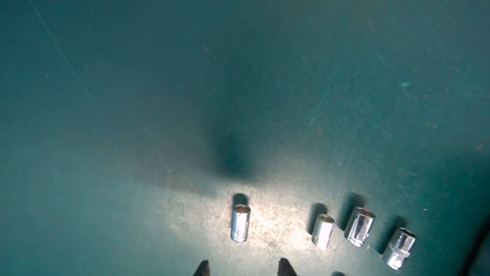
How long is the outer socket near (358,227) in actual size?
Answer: 2.3cm
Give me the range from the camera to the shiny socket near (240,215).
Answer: 11.8cm
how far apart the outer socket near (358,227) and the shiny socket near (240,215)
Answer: 7.7cm
